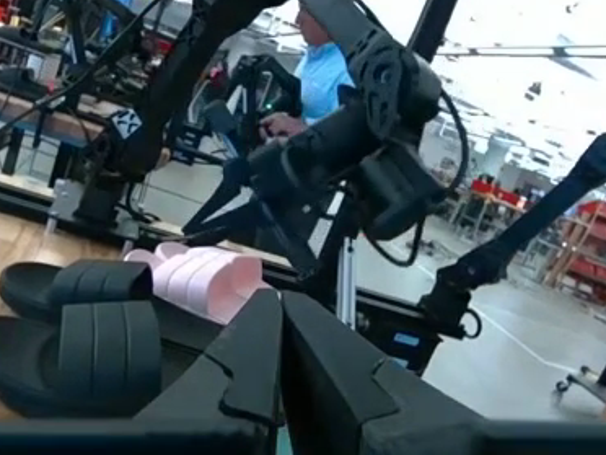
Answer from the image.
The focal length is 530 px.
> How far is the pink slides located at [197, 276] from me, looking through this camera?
59.0 cm
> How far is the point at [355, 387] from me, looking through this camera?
6.8 cm
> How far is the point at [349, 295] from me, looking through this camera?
82.6 cm
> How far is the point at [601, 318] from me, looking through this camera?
490.5 cm
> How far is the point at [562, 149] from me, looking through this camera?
416.4 cm
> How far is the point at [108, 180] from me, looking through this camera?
73.7 cm
